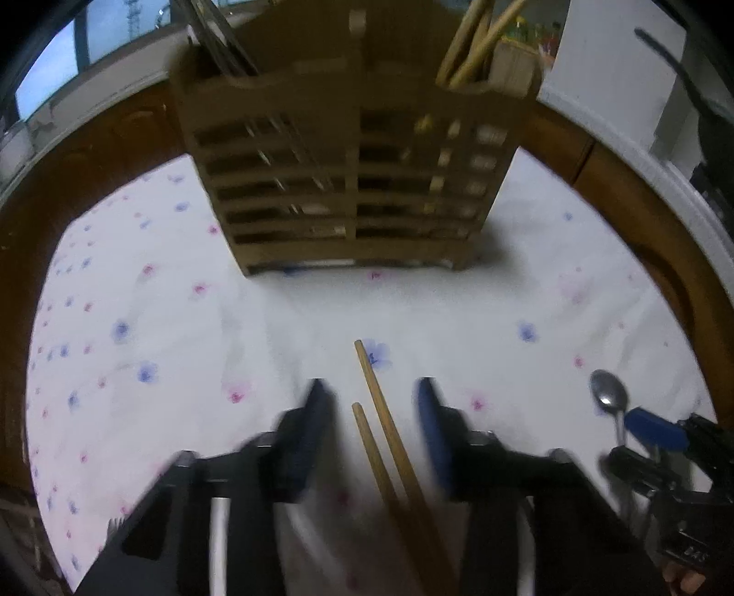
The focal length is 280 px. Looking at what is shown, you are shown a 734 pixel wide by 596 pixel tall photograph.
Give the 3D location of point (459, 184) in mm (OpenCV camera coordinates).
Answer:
(47, -69, 136)

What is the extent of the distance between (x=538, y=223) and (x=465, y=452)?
24.3 cm

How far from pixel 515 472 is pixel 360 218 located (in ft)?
0.470

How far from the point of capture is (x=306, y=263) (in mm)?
200

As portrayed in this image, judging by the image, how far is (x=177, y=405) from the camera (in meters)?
0.146

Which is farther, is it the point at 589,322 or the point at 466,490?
the point at 589,322

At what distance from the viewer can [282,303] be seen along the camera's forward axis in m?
0.186

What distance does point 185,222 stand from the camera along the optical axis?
239 millimetres

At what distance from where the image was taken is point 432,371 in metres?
0.160

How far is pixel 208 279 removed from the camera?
19.8 centimetres

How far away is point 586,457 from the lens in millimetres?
123

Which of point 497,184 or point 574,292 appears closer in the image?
point 497,184

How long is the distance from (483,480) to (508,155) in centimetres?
14.4

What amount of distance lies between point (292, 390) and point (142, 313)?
157 mm

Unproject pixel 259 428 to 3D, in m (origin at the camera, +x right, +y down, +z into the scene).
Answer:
(-0.063, 0.066, 0.142)

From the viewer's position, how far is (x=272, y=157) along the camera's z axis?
4.57 inches

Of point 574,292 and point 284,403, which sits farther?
point 574,292

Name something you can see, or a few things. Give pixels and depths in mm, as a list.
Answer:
- wooden utensil holder (348, 184): 135 mm
